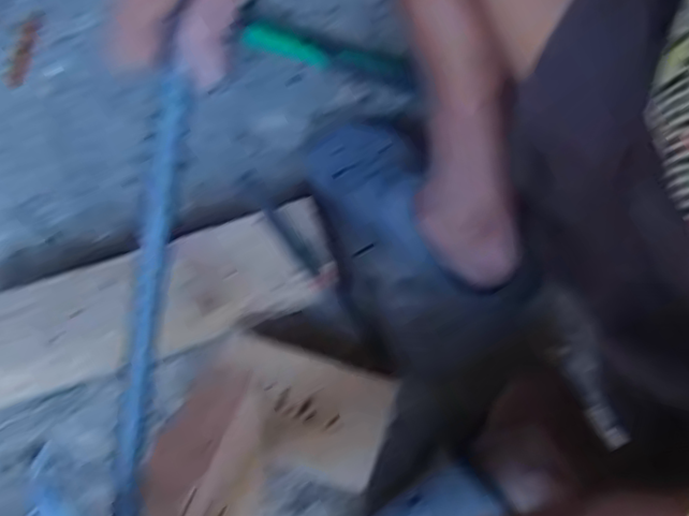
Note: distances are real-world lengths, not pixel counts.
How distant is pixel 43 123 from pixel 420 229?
0.493 meters

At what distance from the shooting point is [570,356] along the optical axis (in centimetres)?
67.0

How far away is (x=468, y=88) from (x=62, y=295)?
41.2 cm

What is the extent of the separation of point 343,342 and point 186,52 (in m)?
0.398

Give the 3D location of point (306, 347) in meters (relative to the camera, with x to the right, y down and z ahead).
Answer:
(-0.037, 0.086, 0.646)

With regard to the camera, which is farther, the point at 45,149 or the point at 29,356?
the point at 45,149

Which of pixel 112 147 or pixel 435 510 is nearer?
pixel 435 510

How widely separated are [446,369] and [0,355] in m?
0.417

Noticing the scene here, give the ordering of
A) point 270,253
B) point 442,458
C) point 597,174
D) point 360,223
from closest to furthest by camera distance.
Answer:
1. point 597,174
2. point 442,458
3. point 270,253
4. point 360,223

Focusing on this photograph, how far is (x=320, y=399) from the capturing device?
0.608 metres

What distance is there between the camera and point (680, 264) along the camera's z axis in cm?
44.7

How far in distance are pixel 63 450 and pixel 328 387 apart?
26.9 centimetres

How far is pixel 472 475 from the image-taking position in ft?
1.723

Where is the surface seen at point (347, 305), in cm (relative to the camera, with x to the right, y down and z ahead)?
(0.3, 4.8, 68.0)

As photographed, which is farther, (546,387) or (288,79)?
(288,79)

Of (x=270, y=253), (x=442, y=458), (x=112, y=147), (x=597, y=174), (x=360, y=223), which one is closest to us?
(x=597, y=174)

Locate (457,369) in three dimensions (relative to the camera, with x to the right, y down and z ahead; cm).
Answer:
(11.2, 11.0, 66.6)

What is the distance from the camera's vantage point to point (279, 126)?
2.607ft

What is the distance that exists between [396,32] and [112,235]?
0.433 metres

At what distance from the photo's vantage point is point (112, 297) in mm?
616

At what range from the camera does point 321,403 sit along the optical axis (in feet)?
1.989

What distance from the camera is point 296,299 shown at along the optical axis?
66.5cm

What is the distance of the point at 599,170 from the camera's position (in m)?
0.504
